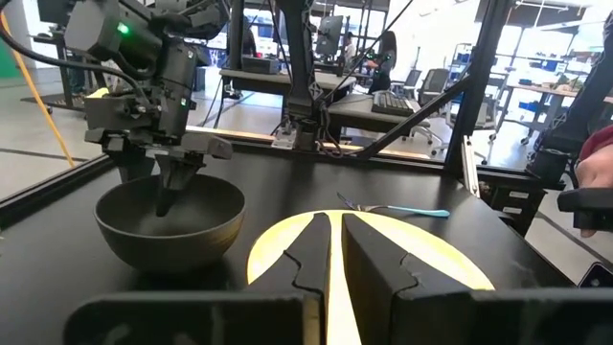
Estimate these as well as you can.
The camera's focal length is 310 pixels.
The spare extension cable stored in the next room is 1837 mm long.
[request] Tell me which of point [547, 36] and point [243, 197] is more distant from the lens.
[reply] point [547, 36]
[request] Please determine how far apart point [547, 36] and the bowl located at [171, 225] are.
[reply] 5.071 m
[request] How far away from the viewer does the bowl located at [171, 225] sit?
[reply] 0.389 m
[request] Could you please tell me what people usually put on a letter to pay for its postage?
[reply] A postage stamp
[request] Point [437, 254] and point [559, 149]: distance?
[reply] 0.558 m
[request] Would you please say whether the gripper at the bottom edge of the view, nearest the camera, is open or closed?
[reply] Slightly open
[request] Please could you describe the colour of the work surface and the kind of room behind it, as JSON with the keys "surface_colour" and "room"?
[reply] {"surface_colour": "black", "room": "office or lab workspace"}
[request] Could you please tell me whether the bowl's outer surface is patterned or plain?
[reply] The bowl's outer surface is plain, with no visible pattern.
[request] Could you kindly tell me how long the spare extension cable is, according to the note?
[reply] The spare extension cable is 1837 mm long.
